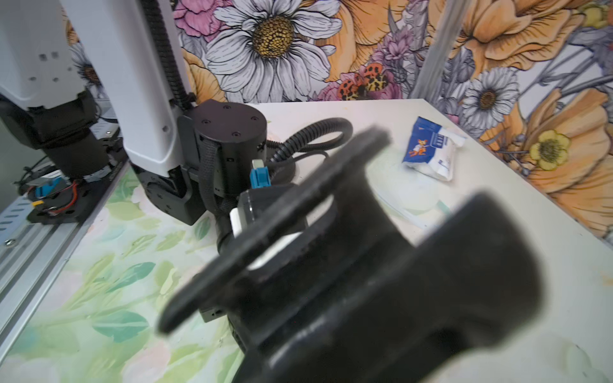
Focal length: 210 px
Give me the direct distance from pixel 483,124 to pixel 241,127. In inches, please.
roughly 23.0 inches
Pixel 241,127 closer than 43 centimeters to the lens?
yes
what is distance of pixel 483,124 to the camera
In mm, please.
roughly 500 millimeters
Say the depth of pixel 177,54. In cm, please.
roughly 17.3 centimeters
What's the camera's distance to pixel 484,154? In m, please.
roughly 0.443 meters
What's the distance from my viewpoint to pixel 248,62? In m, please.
roughly 0.538 meters
